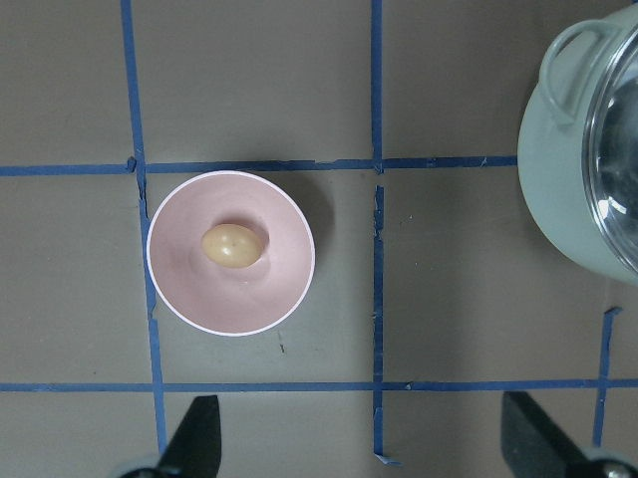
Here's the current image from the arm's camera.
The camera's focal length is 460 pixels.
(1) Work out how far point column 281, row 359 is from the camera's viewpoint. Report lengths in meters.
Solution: Approximately 0.50 m
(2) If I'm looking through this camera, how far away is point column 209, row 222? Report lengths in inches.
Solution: Approximately 18 in
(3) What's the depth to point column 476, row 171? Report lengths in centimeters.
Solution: Approximately 46 cm
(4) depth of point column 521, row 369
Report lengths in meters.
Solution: Approximately 0.49 m
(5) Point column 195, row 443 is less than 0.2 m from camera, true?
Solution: Yes
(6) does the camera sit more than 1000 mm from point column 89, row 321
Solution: No
